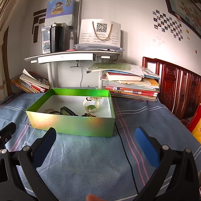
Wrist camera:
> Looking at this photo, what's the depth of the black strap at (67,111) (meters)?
0.319 m
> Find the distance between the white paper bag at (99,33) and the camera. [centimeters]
43.5 cm
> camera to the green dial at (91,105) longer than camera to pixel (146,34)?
no
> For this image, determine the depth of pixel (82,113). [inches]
14.5 in
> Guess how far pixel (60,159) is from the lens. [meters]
0.189 m
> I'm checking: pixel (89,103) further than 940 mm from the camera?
no
